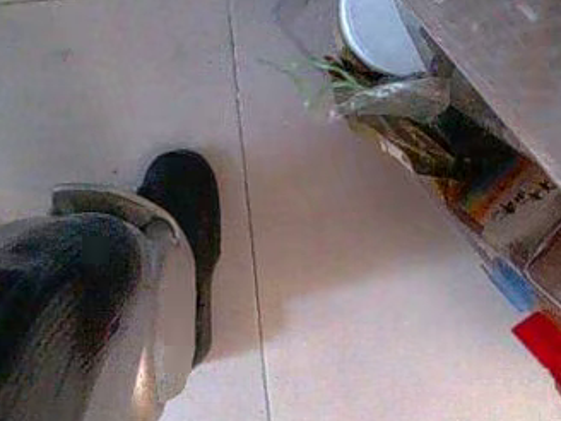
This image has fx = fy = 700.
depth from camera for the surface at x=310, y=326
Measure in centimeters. 65.3 centimeters
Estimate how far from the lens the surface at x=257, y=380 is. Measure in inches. 26.1 inches
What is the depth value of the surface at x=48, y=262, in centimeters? 7.8 centimeters
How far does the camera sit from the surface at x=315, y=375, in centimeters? 66.0 centimeters
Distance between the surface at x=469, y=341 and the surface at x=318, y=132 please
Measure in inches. 9.4 inches
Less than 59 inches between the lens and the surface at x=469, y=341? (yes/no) yes
